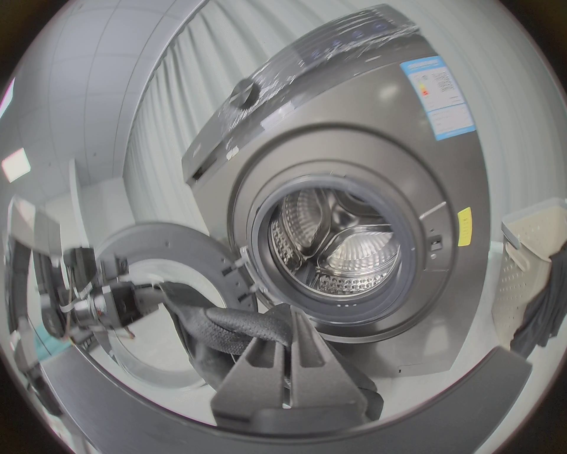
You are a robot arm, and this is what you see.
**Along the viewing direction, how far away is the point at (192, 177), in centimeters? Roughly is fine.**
About 36 cm.

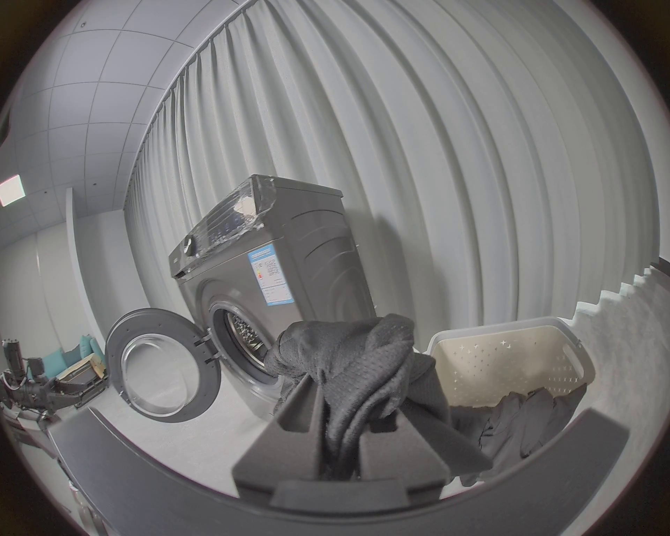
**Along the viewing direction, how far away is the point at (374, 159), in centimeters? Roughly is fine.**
About 66 cm.

